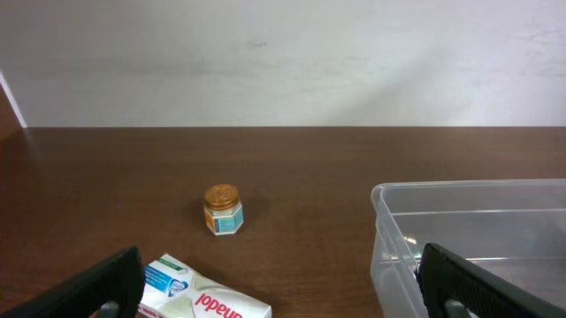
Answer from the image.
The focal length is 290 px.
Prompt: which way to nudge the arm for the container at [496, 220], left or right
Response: right

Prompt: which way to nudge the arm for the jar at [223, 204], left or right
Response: left

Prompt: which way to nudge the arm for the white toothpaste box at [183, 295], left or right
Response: left

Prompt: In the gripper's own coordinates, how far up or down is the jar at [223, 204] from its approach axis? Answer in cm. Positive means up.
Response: -11.6

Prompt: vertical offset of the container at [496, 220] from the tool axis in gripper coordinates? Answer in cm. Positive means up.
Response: -11.0

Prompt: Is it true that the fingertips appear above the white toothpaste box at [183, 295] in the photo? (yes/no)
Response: Yes

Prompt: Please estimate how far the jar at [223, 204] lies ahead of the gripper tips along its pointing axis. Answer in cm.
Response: 19.8

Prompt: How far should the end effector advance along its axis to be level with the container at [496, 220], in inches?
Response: 6.4

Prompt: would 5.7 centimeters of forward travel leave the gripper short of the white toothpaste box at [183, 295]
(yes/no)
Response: Yes

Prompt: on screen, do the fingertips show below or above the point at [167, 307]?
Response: Above

